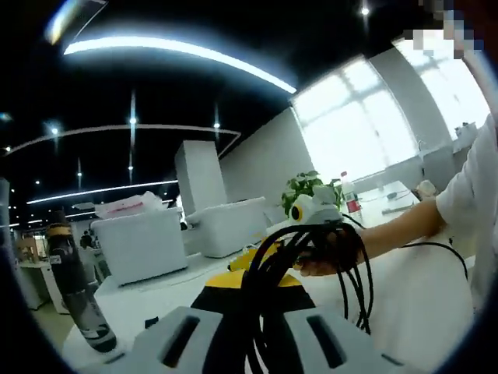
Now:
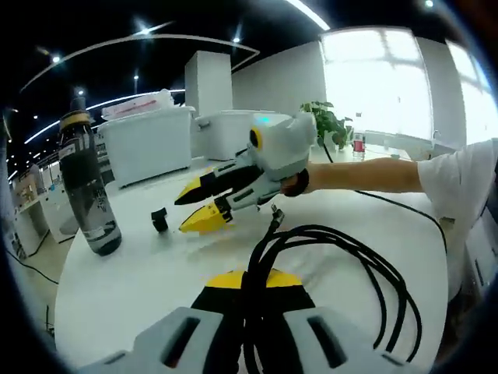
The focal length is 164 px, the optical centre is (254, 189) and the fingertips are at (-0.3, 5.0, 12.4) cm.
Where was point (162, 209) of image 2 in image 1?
[155, 318]
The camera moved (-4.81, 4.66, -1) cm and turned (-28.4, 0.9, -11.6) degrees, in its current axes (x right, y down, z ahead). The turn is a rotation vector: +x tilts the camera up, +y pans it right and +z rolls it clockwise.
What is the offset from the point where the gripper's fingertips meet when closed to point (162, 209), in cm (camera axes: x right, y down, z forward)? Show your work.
Match in image 1: (155, 318)
Lens distortion: too large to triangulate
Depth by eye ≈ 30.4 cm
Right of the camera ≈ -19.3 cm
Down from the camera ≈ 4.2 cm
Offset = (right, down, depth) − fingertips = (-19.3, 4.2, 30.4) − (-0.3, 5.0, 12.4) = (-19.0, -0.8, 18.0) cm
If I closed now, would that point be between the fingertips? no
